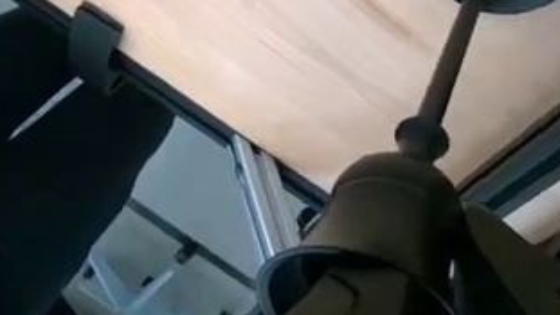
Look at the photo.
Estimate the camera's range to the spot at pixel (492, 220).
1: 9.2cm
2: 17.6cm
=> 1: 9.2cm
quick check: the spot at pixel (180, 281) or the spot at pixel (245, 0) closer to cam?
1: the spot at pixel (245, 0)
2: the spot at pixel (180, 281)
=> 1: the spot at pixel (245, 0)
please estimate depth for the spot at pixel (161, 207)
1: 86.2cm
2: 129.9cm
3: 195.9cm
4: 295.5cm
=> 3: 195.9cm
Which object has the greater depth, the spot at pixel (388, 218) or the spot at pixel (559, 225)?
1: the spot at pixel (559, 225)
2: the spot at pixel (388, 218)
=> 1: the spot at pixel (559, 225)
